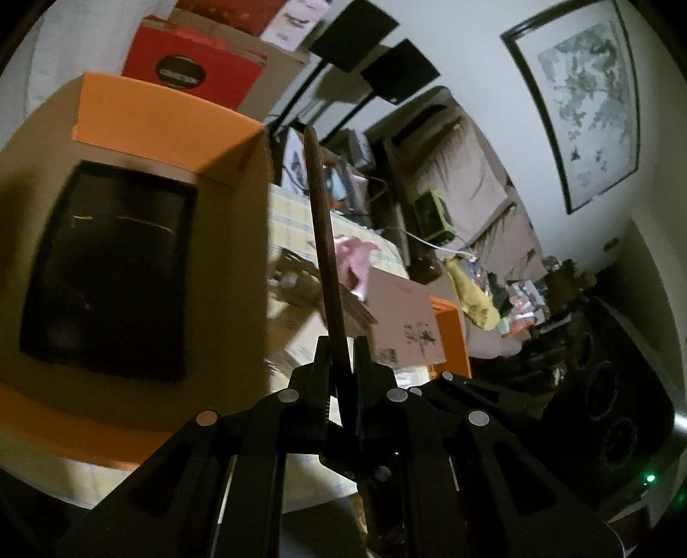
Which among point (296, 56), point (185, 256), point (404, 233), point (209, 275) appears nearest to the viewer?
point (185, 256)

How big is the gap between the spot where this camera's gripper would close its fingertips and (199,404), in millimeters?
142

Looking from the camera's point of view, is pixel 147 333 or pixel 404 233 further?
pixel 404 233

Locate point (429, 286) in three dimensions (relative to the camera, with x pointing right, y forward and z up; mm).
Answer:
(327, 953, -35)

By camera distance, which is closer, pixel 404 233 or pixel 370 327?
pixel 370 327

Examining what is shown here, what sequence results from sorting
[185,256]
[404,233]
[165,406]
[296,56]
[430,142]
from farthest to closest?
[430,142]
[404,233]
[296,56]
[185,256]
[165,406]

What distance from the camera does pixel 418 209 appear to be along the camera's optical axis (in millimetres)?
695

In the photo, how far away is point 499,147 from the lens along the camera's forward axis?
1.09 m

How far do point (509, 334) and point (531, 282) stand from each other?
65.4 cm

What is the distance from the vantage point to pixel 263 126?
9.20 inches

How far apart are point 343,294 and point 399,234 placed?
1.461ft

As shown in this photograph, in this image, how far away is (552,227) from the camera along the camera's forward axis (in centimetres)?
176.8

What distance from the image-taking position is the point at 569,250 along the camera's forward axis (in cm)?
218.7

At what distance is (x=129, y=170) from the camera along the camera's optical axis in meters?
0.18

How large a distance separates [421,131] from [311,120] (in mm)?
458

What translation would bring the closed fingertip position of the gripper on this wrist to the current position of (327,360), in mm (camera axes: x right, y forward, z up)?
(-5, -32, 2)

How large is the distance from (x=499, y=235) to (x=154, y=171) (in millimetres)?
1544

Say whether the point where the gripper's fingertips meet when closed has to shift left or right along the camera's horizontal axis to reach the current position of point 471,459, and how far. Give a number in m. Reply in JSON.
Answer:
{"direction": "right", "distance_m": 0.035}

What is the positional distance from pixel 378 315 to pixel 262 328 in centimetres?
21.4

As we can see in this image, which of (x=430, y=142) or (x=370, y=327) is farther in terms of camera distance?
(x=430, y=142)

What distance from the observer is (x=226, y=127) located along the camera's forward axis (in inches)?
8.75

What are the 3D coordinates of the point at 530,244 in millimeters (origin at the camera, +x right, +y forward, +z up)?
(1291, 1479, 221)

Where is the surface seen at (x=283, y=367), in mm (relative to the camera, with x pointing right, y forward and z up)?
(-55, 237, -86)

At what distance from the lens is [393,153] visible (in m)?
0.93

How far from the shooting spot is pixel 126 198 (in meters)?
0.18

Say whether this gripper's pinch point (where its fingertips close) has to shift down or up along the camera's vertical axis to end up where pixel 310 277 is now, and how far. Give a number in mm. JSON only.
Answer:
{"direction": "up", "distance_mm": 33}

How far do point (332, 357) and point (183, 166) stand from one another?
0.28 m
